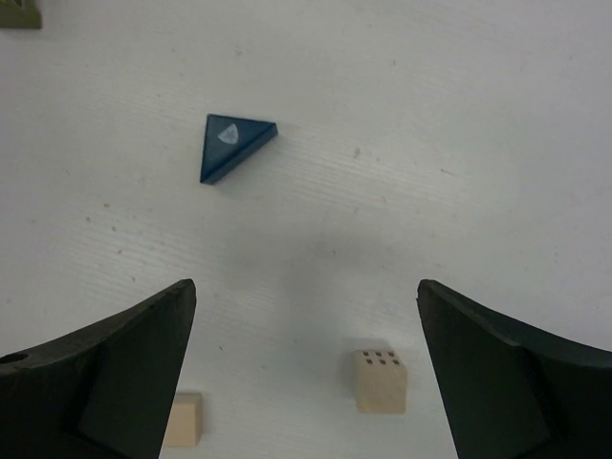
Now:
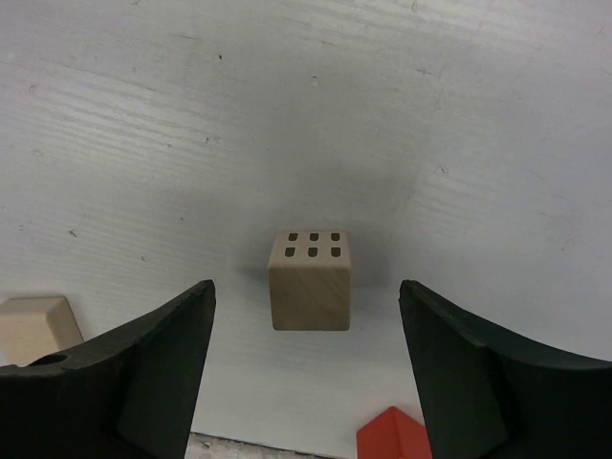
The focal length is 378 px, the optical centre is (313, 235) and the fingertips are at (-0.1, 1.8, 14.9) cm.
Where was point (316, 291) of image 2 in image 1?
[387, 385]
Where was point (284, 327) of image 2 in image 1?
[366, 410]
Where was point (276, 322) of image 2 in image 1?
[361, 407]
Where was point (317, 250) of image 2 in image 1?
[385, 361]
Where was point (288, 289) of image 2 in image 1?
[370, 384]
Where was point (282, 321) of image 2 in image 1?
[365, 406]
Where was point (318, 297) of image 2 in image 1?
[388, 390]
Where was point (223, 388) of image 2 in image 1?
out of view
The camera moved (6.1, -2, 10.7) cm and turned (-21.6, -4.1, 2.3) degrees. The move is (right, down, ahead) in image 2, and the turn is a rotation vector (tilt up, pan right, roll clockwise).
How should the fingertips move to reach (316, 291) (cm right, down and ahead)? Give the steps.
In image 1: (387, 385)
Lens distortion: small
With the camera's turn undone = (387, 385) rotated by (21.6, 4.1, -2.3) degrees = (412, 233)
Parallax in x = 412 - 316 = 96 px
Pixels from centre = 412 - 313 = 99 px
Depth = (focal length * move right - pixels from centre * move ahead) / parallax = (378 * 6.1 - 99 * 10.7) / 96 = (2305.8 - 1059.3) / 96 = 1246.5 / 96 = 13.0 cm
Right of the camera = (x - centre x) * depth / focal length = (316 - 313) * 13.0 / 378 = 0.1 cm
Down from the camera = (y - centre y) * depth / focal length = (291 - 235) * 13.0 / 378 = 1.9 cm
From the fingertips = (right, down, depth) - fingertips = (0.1, 1.9, 13.0) - (-0.1, 1.8, 14.9) = (0.2, 0.1, -1.9) cm
Would the fingertips close on that exact spot? maybe
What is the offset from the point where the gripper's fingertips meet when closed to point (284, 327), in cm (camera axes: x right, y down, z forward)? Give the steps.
In image 1: (366, 410)
Lens distortion: small
With the camera's turn undone = (366, 410) rotated by (21.6, 4.1, -2.3) degrees = (392, 255)
Parallax in x = 392 - 284 = 108 px
Pixels from centre = 392 - 313 = 79 px
Depth = (focal length * move right - pixels from centre * move ahead) / parallax = (378 * 6.1 - 79 * 10.7) / 108 = (2305.8 - 845.3) / 108 = 1460.5 / 108 = 13.5 cm
Right of the camera = (x - centre x) * depth / focal length = (284 - 313) * 13.5 / 378 = -1.0 cm
Down from the camera = (y - centre y) * depth / focal length = (327 - 235) * 13.5 / 378 = 3.3 cm
From the fingertips = (right, down, depth) - fingertips = (-1.0, 3.3, 13.5) - (-0.1, 1.8, 14.9) = (-0.9, 1.5, -1.4) cm
Would the fingertips close on that exact spot? yes
